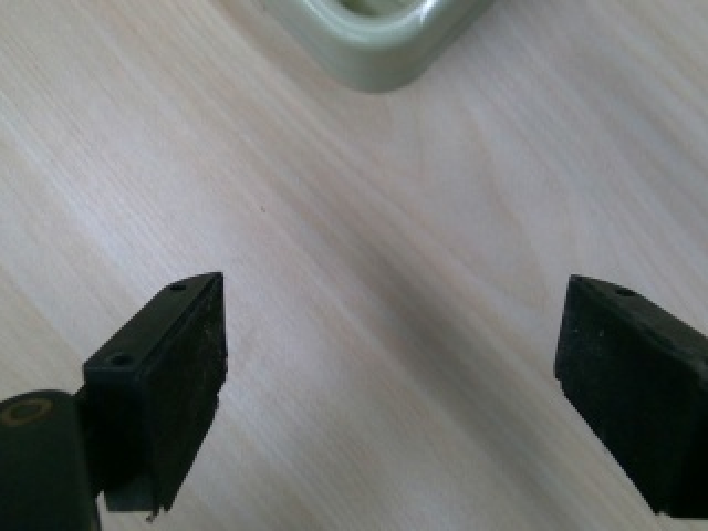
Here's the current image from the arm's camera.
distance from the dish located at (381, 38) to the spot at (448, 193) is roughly 0.052 m
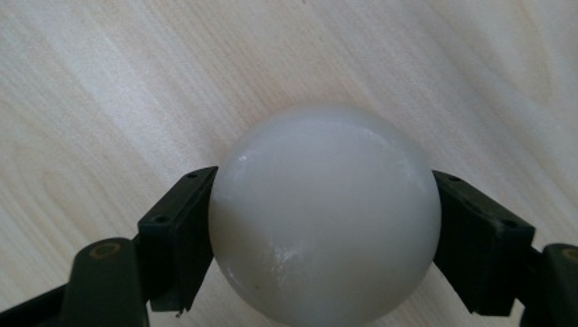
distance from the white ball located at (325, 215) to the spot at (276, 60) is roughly 0.060 m
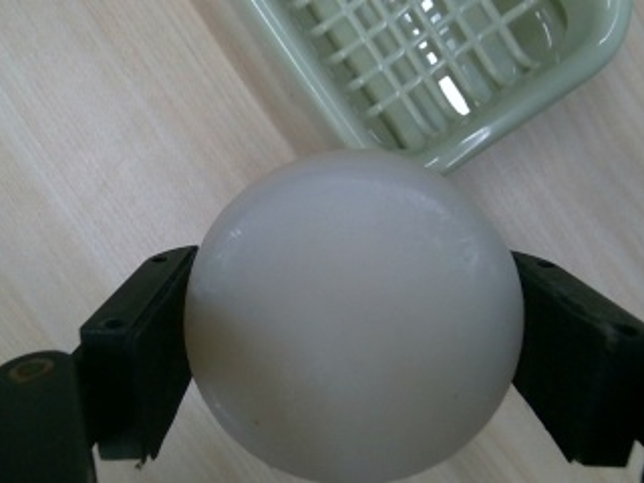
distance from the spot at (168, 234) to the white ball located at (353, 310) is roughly 0.101 m
